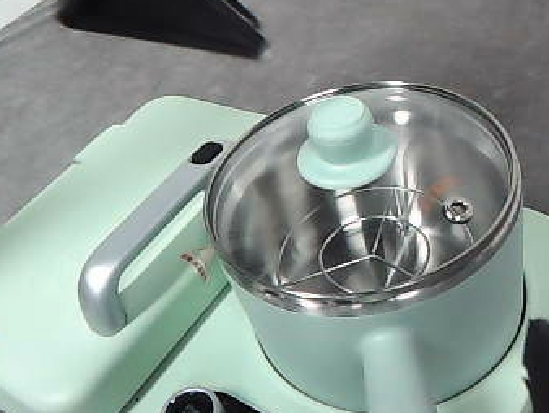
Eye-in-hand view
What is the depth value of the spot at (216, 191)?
0.381 m
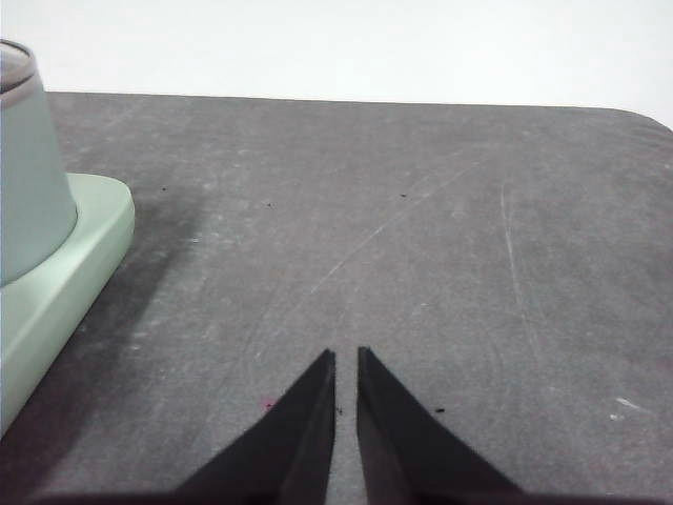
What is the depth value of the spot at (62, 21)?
0.632 m
